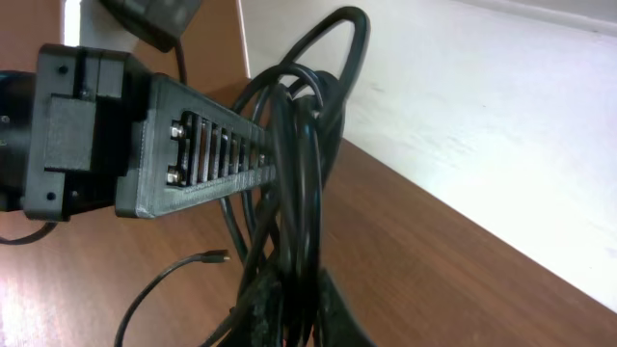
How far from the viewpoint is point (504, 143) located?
0.499 m

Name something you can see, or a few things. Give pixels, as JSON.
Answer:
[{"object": "small plug", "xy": [216, 255]}]

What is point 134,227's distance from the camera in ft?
1.984

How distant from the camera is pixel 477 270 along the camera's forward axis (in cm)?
53.6

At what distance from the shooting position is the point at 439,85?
54.2 centimetres

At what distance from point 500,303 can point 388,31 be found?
1.635ft

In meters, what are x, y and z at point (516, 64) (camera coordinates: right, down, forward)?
(0.296, -0.152, 0.436)

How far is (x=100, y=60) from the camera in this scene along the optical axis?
0.115 metres

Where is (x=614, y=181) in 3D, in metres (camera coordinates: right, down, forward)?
(0.408, 0.013, 0.410)

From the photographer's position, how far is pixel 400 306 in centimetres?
49.1

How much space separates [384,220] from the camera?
0.617 m

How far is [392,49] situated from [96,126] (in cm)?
56.6

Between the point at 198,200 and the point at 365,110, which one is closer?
the point at 198,200

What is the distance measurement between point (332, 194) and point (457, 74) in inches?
12.81

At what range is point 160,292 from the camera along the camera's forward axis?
0.509 meters

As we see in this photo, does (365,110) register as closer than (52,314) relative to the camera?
No

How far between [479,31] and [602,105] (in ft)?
0.595

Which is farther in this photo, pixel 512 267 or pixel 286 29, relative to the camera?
pixel 286 29
